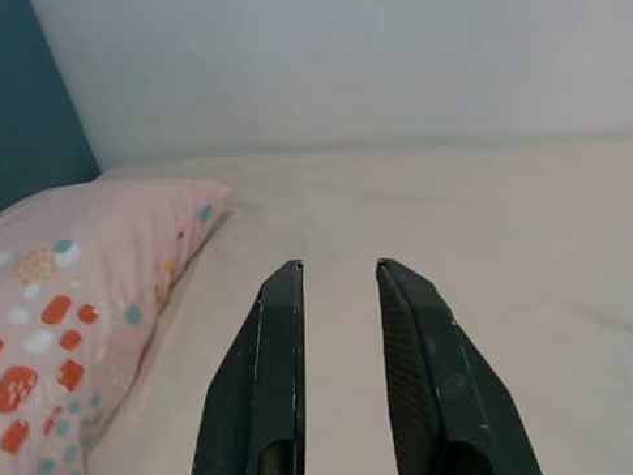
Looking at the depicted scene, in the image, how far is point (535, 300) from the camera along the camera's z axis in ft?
2.156

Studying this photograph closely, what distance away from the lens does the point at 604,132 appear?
0.960 meters

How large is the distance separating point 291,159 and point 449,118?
1.010 ft

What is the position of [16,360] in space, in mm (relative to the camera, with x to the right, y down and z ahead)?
(-291, 120, 504)

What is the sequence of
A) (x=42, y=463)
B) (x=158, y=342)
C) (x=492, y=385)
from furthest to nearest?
(x=158, y=342)
(x=42, y=463)
(x=492, y=385)

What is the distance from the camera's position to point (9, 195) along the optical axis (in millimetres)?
921

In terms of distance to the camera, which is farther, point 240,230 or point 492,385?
point 240,230

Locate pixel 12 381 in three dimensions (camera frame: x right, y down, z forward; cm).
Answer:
(-28.6, 13.6, 49.0)

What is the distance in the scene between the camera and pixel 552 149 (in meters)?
0.946

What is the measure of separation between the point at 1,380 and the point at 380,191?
61.1 cm

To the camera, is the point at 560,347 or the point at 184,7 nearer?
the point at 560,347

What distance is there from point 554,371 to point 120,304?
1.577ft

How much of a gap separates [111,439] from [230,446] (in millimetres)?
571

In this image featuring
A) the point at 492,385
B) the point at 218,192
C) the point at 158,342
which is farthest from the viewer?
the point at 218,192

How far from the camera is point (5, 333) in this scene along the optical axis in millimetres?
521

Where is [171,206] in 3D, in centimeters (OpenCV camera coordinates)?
(-21.0, -4.4, 76.1)

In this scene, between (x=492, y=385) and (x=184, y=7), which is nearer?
(x=492, y=385)

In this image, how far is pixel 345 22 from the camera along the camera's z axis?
3.024 feet

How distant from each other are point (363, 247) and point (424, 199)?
0.150 metres

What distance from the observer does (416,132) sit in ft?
3.350

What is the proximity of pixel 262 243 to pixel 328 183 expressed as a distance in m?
0.188

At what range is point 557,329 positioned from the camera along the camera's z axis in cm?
61.4

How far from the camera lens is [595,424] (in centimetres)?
51.3
